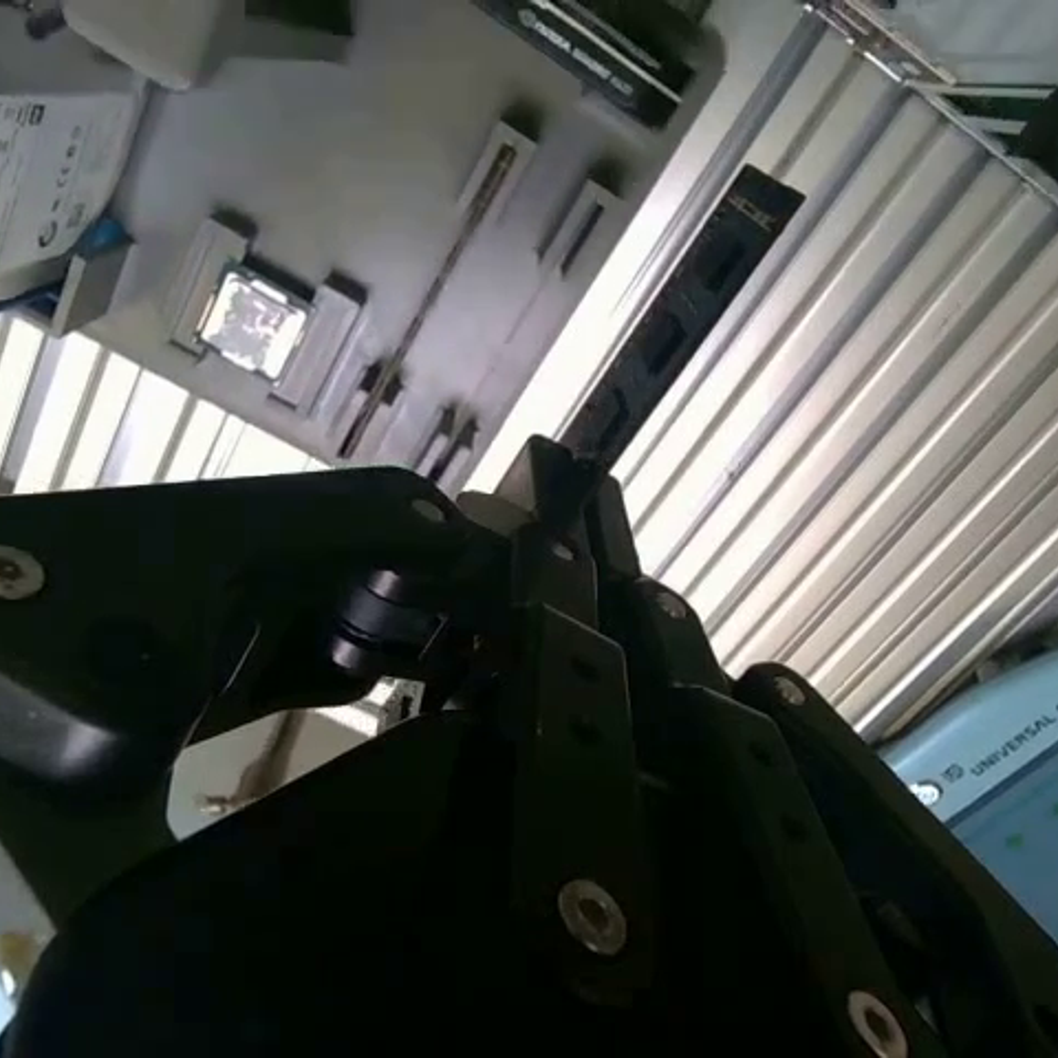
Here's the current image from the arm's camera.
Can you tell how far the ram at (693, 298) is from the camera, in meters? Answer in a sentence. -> The ram at (693, 298) appears at a camera distance of 0.139 m.
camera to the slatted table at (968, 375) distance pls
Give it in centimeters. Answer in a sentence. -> The slatted table at (968, 375) appears at a camera distance of 35.4 cm.
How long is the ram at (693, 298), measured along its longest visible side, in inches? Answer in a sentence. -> The estimate for the length of the ram at (693, 298) is 2.1 in.
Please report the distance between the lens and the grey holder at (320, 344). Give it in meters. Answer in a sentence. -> The camera sees the grey holder at (320, 344) at a depth of 0.339 m.
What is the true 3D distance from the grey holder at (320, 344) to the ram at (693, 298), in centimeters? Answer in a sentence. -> The 3D distance between the grey holder at (320, 344) and the ram at (693, 298) comes to 23.0 cm.
